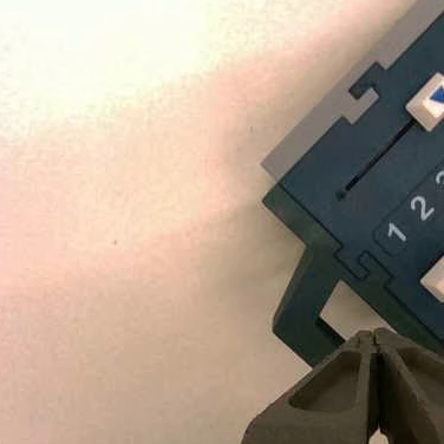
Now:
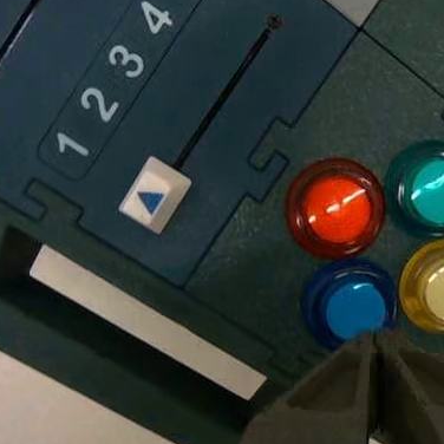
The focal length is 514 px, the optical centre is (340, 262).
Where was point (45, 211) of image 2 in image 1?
[367, 274]
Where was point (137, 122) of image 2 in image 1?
[443, 223]
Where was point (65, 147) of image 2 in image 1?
[392, 232]
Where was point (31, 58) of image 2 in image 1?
[386, 171]
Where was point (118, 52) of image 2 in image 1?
[443, 175]
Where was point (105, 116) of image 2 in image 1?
[423, 216]
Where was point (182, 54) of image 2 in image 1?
out of view
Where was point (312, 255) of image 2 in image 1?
out of view
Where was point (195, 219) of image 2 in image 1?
out of view
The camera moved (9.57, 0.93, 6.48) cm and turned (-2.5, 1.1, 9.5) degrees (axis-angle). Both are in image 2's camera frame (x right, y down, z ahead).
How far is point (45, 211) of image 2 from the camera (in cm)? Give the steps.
Same point in image 1: (367, 274)
Lens distortion: small
Corrected for the turn = (367, 274) rotated by (2.5, -1.1, -9.5) degrees = (357, 248)
Shift in x = 357 - 45 = 312 px
Pixels from centre = 357 - 340 = 17 px
Depth = (focal length * move right - pixels from centre * move ahead) / shift = (514 * 9.57 - 17 * 6.48) / 312 = (4918.98 - 110.16) / 312 = 4808.82 / 312 = 15.4 cm
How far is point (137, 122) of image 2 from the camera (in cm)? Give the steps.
Same point in image 1: (443, 223)
Lens distortion: small
Corrected for the turn = (443, 223) rotated by (2.5, -1.1, -9.5) degrees = (424, 185)
Shift in x = 424 - 137 = 287 px
Pixels from centre = 424 - 340 = 84 px
Depth = (focal length * move right - pixels from centre * move ahead) / shift = (514 * 9.57 - 84 * 6.48) / 287 = (4918.98 - 544.32) / 287 = 4374.66 / 287 = 15.2 cm
